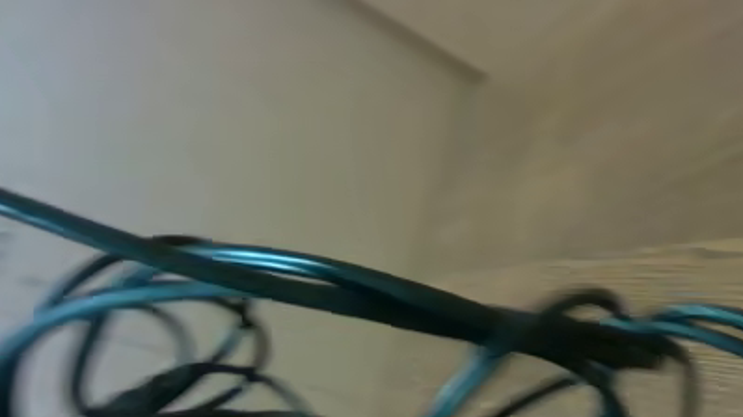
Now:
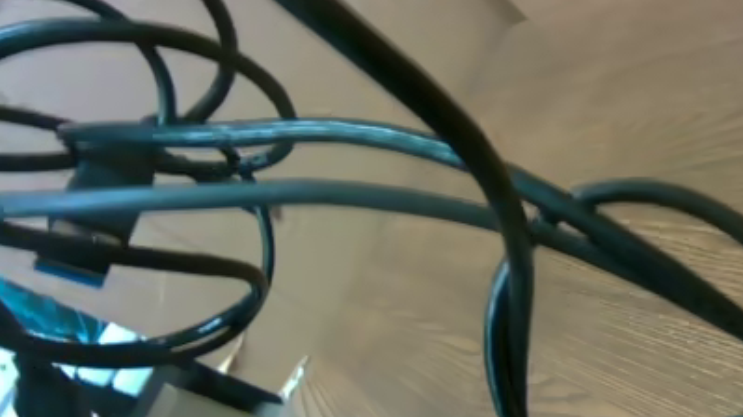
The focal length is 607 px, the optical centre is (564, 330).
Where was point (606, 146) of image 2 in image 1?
[583, 184]
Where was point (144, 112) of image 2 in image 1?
hidden
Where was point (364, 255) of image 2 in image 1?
[391, 339]
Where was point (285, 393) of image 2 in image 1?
out of view
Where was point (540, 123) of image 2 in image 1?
[520, 176]
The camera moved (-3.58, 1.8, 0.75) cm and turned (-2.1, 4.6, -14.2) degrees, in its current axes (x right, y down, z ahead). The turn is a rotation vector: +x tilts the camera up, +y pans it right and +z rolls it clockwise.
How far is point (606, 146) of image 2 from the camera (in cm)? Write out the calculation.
In image 1: (583, 184)
Lens distortion: small
Without the rotation = (583, 184) rotated by (2.1, -4.6, 14.2) degrees = (573, 164)
Disparity in x = 573 - 606 = -33 px
Pixels from centre = 573 - 564 = 9 px
Depth = (focal length * move right - pixels from centre * move ahead) / disparity = (607 * (-3.58) - 9 * 0.75) / (-33) = (-2173.06 - 6.75) / (-33) = -2179.81 / (-33) = 66.1 cm
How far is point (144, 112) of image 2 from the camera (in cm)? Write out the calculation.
In image 1: hidden, so can't triangulate
Depth: about 80.8 cm
